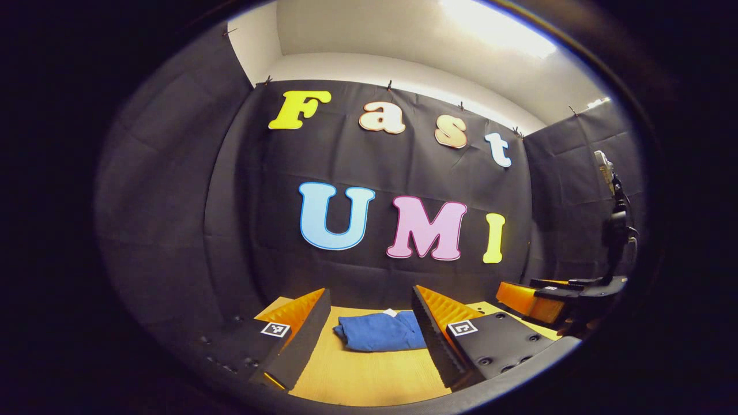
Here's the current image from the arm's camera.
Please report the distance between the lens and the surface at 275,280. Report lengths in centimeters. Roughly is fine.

Close to 72 centimeters.

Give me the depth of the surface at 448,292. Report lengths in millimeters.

Somewhere near 772 millimeters.

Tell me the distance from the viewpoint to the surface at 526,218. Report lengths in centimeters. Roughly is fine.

85 centimeters from the camera.

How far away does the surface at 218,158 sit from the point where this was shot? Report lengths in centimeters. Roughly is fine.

Maybe 63 centimeters.

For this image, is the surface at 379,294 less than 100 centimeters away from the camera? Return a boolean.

true

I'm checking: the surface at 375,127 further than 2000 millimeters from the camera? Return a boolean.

false

